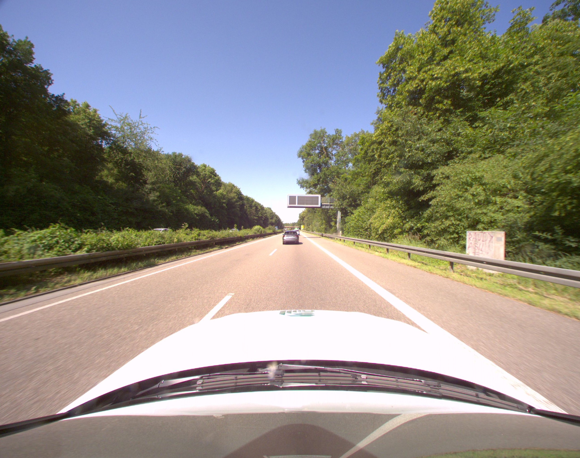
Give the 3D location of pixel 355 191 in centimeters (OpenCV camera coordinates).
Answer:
(792, -462, 2788)

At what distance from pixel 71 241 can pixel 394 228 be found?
17043 mm

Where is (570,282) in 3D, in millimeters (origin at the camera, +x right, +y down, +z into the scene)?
(5061, 996, 3969)

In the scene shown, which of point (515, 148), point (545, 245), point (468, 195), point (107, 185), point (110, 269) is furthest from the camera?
point (107, 185)

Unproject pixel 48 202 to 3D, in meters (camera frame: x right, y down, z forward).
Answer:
(-23.11, -2.34, 20.44)

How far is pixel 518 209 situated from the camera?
798 centimetres

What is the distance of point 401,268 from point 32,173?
3039 centimetres

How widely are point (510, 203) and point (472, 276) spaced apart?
3758 mm

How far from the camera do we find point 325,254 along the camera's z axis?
13.0 metres

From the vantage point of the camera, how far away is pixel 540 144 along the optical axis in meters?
5.66

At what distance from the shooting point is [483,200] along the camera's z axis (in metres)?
9.03

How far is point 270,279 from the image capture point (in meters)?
6.60

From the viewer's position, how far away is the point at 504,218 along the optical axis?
24.5 ft

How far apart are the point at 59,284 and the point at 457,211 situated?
550 inches

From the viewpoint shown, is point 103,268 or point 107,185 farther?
point 107,185

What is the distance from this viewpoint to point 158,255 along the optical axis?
11.6m

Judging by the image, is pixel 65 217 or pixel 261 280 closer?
pixel 261 280

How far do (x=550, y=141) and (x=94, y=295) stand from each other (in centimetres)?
1166

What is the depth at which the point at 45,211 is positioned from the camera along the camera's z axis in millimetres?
20017

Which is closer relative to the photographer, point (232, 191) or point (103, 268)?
point (103, 268)

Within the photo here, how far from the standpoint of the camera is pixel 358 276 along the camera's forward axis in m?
6.82

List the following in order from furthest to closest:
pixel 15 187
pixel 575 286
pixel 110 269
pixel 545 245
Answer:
pixel 15 187 → pixel 110 269 → pixel 545 245 → pixel 575 286

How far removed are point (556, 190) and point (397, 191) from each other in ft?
36.7
